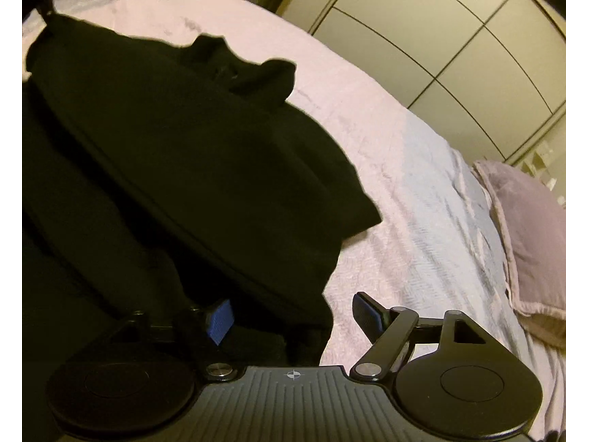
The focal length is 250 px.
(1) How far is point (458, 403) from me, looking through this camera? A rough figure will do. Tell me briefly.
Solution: Point (458, 403) sits about 39mm away.
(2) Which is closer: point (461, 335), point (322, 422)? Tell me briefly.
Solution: Should be point (322, 422).
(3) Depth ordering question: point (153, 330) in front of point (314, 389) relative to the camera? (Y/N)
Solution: N
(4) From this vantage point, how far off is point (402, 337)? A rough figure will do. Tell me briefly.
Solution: Around 74mm.
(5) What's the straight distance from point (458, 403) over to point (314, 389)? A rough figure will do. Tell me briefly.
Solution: 35mm or so.
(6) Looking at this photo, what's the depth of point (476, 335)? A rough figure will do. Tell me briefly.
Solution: About 68mm from the camera.
